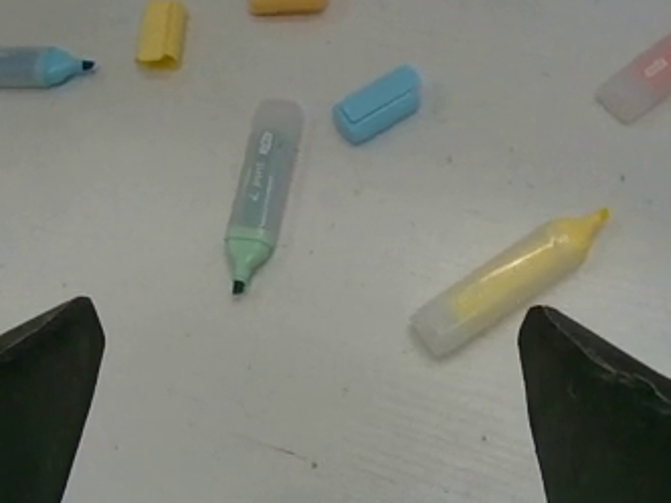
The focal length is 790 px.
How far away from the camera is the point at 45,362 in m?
0.126

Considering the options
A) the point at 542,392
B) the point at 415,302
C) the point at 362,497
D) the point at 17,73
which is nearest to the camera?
the point at 542,392

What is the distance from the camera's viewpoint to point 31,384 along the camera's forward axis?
12.0 cm

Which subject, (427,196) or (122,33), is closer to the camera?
(427,196)

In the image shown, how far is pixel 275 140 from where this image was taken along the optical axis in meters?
0.392

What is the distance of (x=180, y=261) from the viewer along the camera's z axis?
15.24 inches

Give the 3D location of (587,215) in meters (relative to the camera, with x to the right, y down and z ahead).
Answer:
(0.118, -0.017, 0.369)

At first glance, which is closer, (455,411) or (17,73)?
(455,411)

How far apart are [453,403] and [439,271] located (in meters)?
0.061

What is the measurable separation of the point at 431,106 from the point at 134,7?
186mm

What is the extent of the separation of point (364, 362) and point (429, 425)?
0.130 ft

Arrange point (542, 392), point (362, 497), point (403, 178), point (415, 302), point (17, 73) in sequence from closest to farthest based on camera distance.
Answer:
point (542, 392) < point (362, 497) < point (415, 302) < point (403, 178) < point (17, 73)

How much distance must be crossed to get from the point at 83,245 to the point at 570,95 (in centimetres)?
25.6

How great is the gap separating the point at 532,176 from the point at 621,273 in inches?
2.45

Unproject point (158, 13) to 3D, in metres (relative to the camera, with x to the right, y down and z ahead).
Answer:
(-0.097, -0.130, 0.430)

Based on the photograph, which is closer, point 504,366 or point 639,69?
point 504,366

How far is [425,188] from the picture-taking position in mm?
385

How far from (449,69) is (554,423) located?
308 mm

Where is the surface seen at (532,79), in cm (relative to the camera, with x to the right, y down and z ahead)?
(10.1, -8.8, 40.1)

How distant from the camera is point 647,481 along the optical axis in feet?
0.297

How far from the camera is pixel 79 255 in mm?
396

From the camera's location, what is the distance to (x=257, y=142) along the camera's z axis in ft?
1.298

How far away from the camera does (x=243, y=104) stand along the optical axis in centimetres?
41.8
